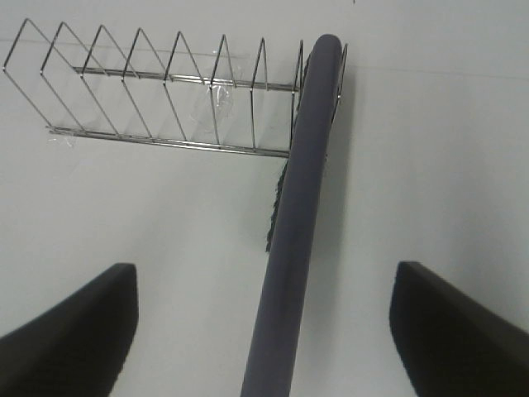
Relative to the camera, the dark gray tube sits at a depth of 10 inches.
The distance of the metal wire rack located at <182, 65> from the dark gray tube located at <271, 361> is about 14 inches.
